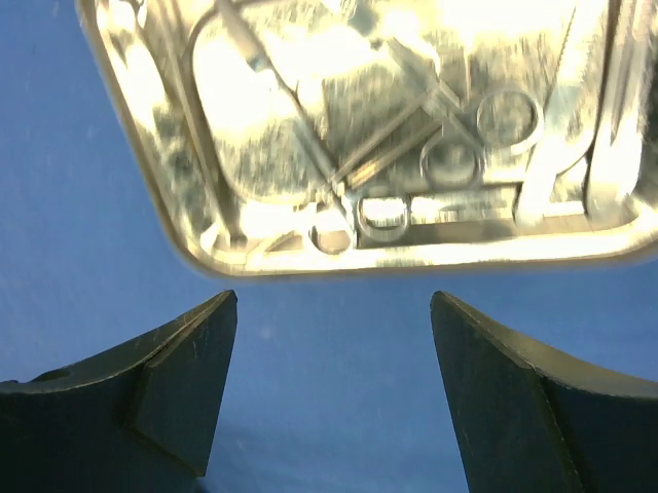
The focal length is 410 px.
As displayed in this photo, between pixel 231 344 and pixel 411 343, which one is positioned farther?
pixel 411 343

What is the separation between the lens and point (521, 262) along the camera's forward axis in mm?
187

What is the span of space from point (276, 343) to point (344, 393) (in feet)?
0.172

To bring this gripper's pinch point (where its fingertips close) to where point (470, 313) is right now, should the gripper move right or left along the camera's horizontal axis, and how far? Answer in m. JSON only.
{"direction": "right", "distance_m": 0.039}

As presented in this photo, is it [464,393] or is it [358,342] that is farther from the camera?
[358,342]

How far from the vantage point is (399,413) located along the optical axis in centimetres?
24.5

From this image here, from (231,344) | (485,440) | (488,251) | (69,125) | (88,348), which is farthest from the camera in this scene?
(88,348)

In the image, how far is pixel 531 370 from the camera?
0.076 metres

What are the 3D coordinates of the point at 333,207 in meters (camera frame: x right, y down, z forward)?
(-0.002, -0.022, 0.197)

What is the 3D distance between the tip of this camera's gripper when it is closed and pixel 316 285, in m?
0.072

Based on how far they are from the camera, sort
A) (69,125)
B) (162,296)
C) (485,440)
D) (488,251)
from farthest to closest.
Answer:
1. (162,296)
2. (69,125)
3. (488,251)
4. (485,440)

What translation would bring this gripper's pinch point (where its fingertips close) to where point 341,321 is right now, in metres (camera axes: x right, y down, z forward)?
(0.004, 0.021, 0.077)

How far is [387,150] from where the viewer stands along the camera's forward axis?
0.586 feet

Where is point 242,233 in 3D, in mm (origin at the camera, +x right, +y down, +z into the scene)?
(-50, -10, 215)

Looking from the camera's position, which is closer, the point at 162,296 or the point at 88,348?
the point at 162,296

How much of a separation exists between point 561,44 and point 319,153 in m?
0.104

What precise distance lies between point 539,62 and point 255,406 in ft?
0.816

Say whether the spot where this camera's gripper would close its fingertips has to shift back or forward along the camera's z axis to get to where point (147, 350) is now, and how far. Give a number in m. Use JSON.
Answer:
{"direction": "back", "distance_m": 0.060}

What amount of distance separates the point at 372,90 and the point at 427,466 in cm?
23.3

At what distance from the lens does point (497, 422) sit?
0.089m

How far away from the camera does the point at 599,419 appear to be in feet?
0.179

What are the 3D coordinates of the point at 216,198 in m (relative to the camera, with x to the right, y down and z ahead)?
(-0.062, -0.028, 0.209)

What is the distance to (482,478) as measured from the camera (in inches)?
3.87

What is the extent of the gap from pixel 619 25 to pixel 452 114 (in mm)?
62

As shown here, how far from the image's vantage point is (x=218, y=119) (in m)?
0.189

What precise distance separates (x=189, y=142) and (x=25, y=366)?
251 millimetres

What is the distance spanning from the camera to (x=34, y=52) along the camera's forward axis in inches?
7.72
